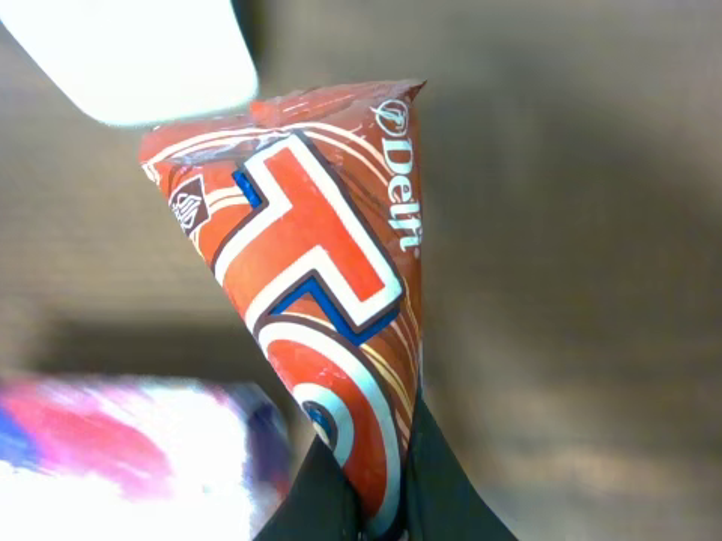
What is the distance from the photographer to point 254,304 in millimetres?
76

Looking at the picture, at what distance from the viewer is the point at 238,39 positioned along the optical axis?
206 mm

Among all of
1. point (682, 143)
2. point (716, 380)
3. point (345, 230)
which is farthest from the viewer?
point (682, 143)

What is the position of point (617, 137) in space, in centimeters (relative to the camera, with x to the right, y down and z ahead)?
(11.9, -6.2, 22.3)

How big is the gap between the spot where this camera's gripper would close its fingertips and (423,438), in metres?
0.023

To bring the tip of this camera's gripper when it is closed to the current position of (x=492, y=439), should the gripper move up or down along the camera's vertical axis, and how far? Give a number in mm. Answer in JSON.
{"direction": "down", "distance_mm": 34}

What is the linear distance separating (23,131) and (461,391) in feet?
0.845

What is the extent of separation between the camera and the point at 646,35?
0.233 meters

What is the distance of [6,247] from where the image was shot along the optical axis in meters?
0.241

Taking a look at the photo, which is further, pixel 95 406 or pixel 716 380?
pixel 716 380

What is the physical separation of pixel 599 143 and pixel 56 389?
24.6 centimetres

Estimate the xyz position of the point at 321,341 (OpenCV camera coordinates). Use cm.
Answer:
(-0.6, 1.1, 7.2)

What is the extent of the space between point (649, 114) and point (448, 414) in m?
0.166

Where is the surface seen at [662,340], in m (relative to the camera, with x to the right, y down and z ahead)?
(0.125, 0.029, 0.200)

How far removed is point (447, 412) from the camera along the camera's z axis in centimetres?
20.2

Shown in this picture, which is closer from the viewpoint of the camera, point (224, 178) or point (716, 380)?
point (224, 178)

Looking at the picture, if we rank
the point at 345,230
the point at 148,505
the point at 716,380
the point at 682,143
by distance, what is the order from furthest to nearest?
the point at 682,143 → the point at 716,380 → the point at 148,505 → the point at 345,230

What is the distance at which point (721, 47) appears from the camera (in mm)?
228

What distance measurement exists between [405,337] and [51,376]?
21.2 centimetres

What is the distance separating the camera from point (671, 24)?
0.233m

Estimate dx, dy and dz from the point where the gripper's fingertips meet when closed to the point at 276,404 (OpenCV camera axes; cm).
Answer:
(-3.5, 1.9, 9.9)

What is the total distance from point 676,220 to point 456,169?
9.9 cm

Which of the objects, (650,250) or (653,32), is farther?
(653,32)

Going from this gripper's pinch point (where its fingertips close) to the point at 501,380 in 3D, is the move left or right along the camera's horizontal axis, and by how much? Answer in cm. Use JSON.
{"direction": "right", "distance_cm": 5.7}

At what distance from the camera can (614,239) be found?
212 millimetres

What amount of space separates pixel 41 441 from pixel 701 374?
9.68 inches

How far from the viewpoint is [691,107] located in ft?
0.730
